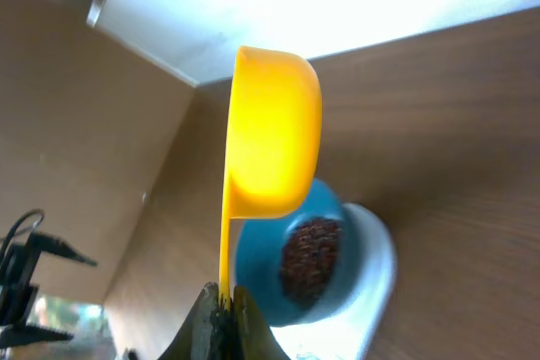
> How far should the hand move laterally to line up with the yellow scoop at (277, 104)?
1.5 cm to the right
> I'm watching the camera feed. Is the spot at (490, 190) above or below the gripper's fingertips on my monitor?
above
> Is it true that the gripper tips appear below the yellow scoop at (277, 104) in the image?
yes
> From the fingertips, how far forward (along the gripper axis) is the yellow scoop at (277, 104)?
3.6 cm
